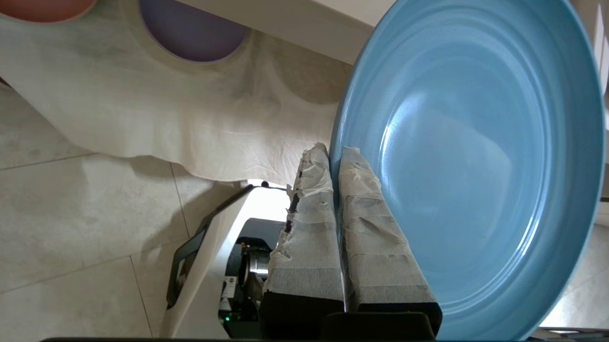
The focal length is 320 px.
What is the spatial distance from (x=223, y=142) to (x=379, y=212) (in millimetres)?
613

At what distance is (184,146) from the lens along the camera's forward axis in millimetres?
654

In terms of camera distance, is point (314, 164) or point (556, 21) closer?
point (314, 164)

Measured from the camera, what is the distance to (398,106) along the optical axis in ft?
0.519

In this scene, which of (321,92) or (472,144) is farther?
(321,92)

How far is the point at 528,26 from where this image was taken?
0.168m

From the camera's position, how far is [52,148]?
84.2 centimetres

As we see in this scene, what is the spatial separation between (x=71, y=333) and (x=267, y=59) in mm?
908

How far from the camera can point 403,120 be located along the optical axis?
6.36 inches

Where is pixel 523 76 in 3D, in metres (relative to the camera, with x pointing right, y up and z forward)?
(0.126, 0.055, 0.181)

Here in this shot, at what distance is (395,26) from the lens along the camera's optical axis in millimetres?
140

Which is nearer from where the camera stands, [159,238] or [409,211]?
[409,211]

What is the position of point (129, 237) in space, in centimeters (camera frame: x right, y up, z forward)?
(-52.6, -19.9, 94.4)

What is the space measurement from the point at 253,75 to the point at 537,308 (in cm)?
57.8

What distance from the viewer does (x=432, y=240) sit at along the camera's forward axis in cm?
17.5

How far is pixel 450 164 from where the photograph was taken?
176 millimetres

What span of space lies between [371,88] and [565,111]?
0.134 metres

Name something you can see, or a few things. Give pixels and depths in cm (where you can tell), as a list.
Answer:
- purple plate [189,30]: 58.0 cm
- pink plate [42,1]
